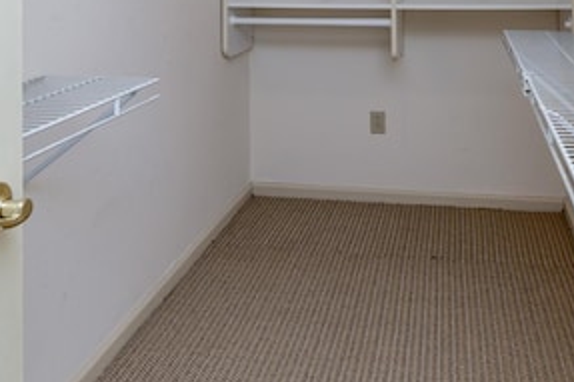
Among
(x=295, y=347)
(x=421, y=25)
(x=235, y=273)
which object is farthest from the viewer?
(x=421, y=25)

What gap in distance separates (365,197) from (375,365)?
1613 mm

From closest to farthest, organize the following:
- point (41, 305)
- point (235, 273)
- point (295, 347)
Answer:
point (41, 305) → point (295, 347) → point (235, 273)

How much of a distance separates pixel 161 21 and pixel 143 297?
3.18 ft

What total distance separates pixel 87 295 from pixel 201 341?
418 millimetres

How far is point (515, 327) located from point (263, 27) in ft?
6.70

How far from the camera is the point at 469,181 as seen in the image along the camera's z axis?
144 inches

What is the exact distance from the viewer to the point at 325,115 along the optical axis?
3.78 m

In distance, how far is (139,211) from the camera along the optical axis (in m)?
2.59

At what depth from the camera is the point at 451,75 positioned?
3584 mm

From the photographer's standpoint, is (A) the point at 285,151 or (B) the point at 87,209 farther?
(A) the point at 285,151

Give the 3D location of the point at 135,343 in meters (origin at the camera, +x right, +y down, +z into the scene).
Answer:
(-0.48, 0.48, 2.50)

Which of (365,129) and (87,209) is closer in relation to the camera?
(87,209)

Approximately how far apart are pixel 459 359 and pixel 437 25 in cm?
186

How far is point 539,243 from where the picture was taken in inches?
124

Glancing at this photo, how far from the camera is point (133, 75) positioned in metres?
2.44

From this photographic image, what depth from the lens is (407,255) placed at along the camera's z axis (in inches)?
122

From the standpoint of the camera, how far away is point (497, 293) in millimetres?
2708

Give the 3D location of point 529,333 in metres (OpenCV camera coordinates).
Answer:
(0.80, 0.47, 2.41)

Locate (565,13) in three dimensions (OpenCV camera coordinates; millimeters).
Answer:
(1289, -821, 3218)

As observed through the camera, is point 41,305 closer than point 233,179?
Yes

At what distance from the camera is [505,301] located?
2.64 meters

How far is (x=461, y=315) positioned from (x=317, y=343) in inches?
20.6
